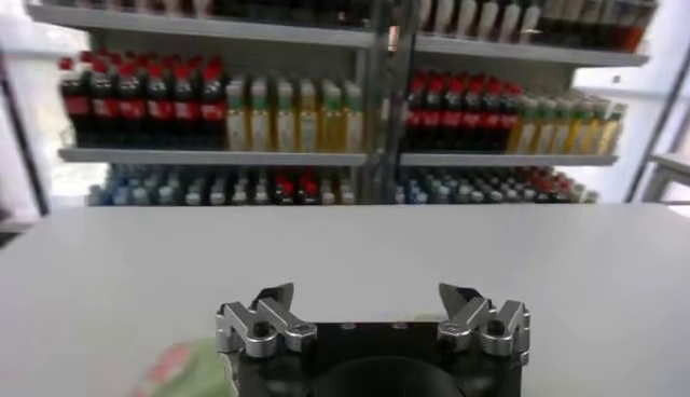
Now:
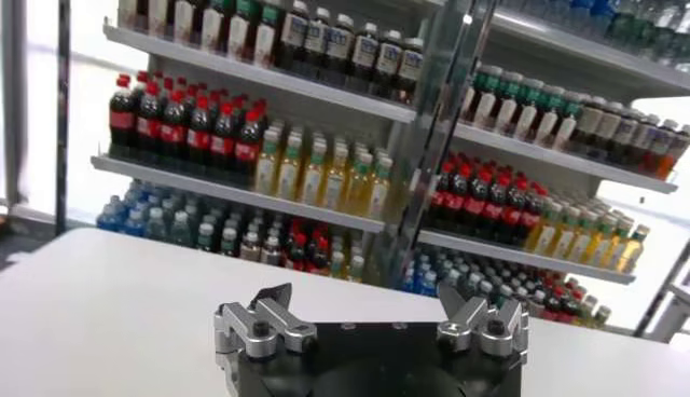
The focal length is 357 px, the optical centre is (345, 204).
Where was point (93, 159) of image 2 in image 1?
[60, 152]
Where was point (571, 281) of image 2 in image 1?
[558, 174]
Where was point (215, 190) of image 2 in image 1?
[192, 157]
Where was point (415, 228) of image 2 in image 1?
[395, 153]
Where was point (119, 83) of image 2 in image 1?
[61, 67]
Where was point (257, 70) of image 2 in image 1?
[203, 23]
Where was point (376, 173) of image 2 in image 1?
[348, 106]
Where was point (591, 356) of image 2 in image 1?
[574, 227]
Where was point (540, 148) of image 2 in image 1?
[507, 45]
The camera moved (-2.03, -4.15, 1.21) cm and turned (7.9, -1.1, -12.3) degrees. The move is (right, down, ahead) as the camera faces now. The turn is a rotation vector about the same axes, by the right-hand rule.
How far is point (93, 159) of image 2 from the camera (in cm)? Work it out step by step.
In image 1: (60, 152)
Lens distortion: small
Corrected for the turn = (60, 152) rotated by (-7.9, 1.1, 12.3) degrees = (89, 145)
Disparity in y = 145 − 159 = -14 px
Pixels from centre = 145 − 204 = -59 px
Depth = (focal length × move down − pixels from centre × move ahead) / disparity = (357 × (-4.15) − (-59) × 1.21) / (-14) = (-1481.55 − (-71.39)) / (-14) = -1410.16 / (-14) = 100.7 cm
